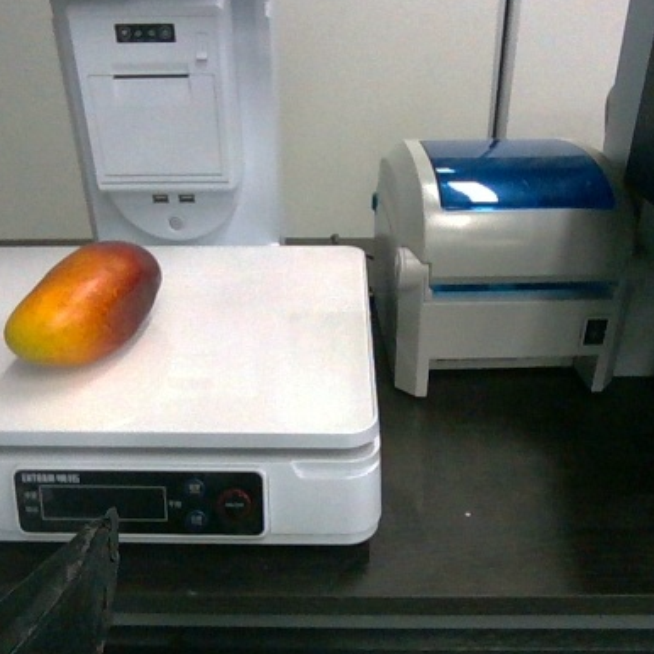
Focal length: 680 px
Prompt: Figure out whether the blue-topped printer at <504, 236> lies left or right of the hand.
Response: right

Prompt: How far apart are the jaw tips and the mango at <88, 304>? (in cm) Digits only.
Response: 32.4

Prompt: Tell me the gap between the fingertips and the white scale at <180, 443>. (in cm) Digits only.
Response: 26.2

Prompt: find the forward offset of the blue-topped printer at <504, 236> from the fingertips along the gripper's axis
(in cm) Digits only.
Response: 38.9

